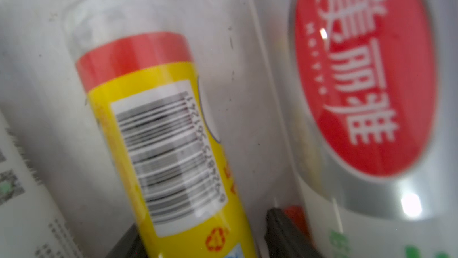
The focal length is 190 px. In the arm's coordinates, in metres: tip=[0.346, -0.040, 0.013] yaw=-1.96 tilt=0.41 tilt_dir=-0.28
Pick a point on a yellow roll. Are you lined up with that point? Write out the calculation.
Yellow roll: at (170, 137)
Where the gripper would land: (211, 216)
Error right in the picture ≈ -0.011 m
Error up in the picture ≈ 0.045 m
Picture right, in the arm's axes = (cos(yaw), sin(yaw)) = (cos(-1.96), sin(-1.96)) = (-0.379, -0.925)
Picture up, in the arm's axes = (-sin(yaw), cos(yaw)) = (0.925, -0.379)
Move = error right · picture right + error up · picture up = -0.011 · (-0.379, -0.925) + 0.045 · (0.925, -0.379) = (0.046, -0.007) m
Goal = tip + move = (0.346, -0.040) + (0.046, -0.007) = (0.392, -0.047) m
Distance to move = √(0.046² + (-0.007)²) = 0.047 m
Lined up (within 0.02 m)? 0.047 ≥ 0.02, so no
